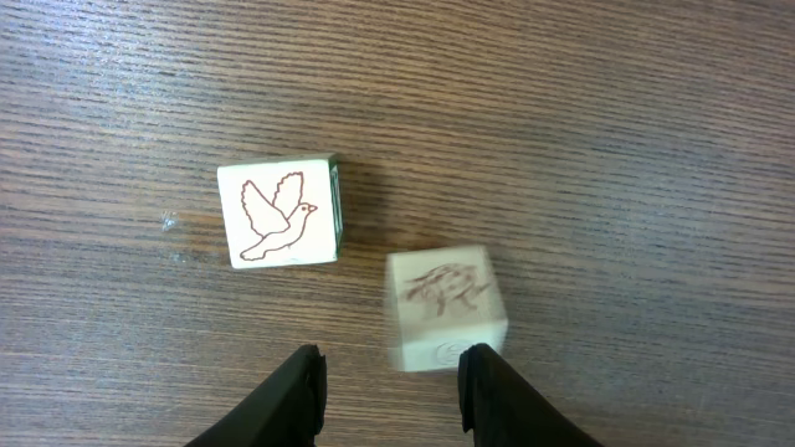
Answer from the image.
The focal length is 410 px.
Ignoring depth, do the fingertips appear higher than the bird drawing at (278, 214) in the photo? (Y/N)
N
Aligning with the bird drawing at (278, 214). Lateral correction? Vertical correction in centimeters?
3.3 to the left / 2.5 up
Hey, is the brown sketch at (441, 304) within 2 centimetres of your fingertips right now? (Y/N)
N
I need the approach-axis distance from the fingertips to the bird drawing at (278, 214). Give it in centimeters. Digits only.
3.2
